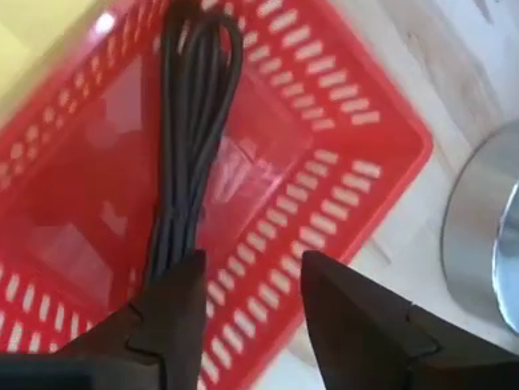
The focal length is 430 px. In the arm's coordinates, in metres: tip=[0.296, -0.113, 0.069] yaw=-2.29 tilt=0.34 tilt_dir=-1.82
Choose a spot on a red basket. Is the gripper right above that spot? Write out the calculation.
Red basket: at (16, 266)
Spot straight below the gripper: (195, 209)
Gap right in the picture ≈ -0.066 m
Gap up in the picture ≈ -0.022 m
Picture right, in the arm's axes = (cos(yaw), sin(yaw)) = (cos(-2.29), sin(-2.29)) = (-0.659, -0.752)
Picture up, in the arm's axes = (-sin(yaw), cos(yaw)) = (0.752, -0.659)
Move = gap right × picture right + gap up × picture up = -0.066 × (-0.659, -0.752) + (-0.022) × (0.752, -0.659) = (0.027, 0.064) m
Goal = tip + move = (0.296, -0.113) + (0.027, 0.064) = (0.323, -0.049) m
Length of the move = √(0.027² + 0.064²) = 0.069 m
Lined up (within 0.02 m)? 0.069 ≥ 0.02, so no
